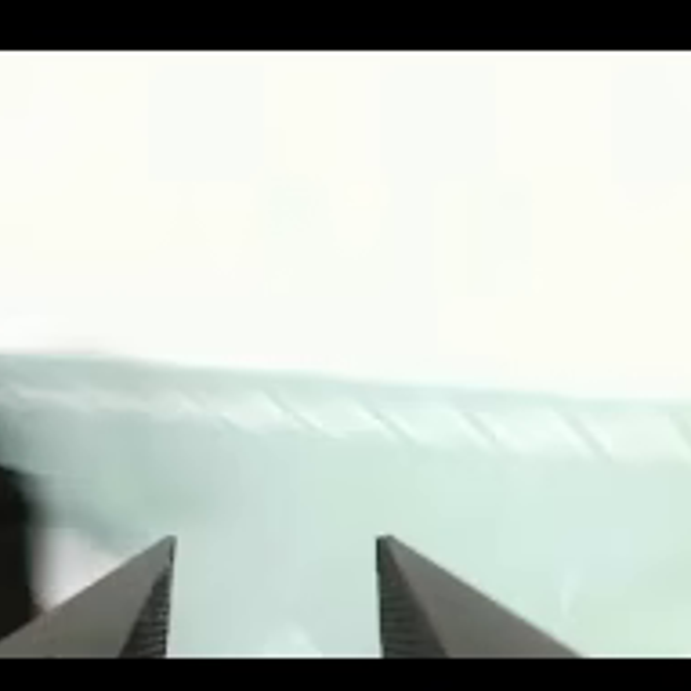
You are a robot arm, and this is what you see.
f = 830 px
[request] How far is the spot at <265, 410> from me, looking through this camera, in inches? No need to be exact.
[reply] Roughly 13 inches
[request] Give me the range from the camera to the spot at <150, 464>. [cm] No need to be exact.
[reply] Roughly 35 centimeters
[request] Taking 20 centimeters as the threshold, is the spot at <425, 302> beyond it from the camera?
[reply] Yes
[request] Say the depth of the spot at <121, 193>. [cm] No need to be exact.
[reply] Roughly 34 centimeters
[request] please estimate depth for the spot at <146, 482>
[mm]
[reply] Roughly 347 millimeters
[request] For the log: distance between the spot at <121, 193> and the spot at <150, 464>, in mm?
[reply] Roughly 115 millimeters
